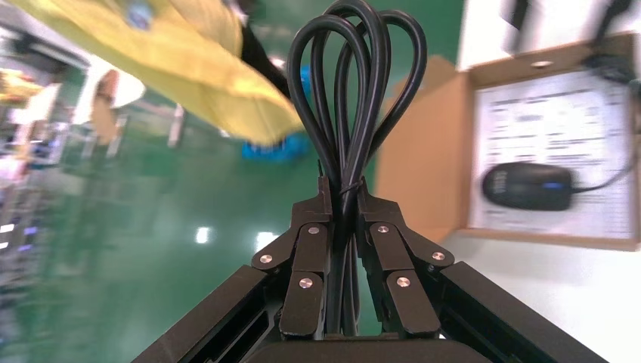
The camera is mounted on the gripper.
Depth to the box seen at (425,156), please.
A. 0.321 m
B. 0.197 m
C. 0.853 m
D. 0.523 m
D.
Depth to the mouse seen at (524,185), please.
A. 0.408 m
B. 3.813 m
C. 0.860 m
D. 1.810 m
A.
For a 0.03 m opening, is the mouse seen at (524,185) narrow enough?
A. Yes
B. No
B.
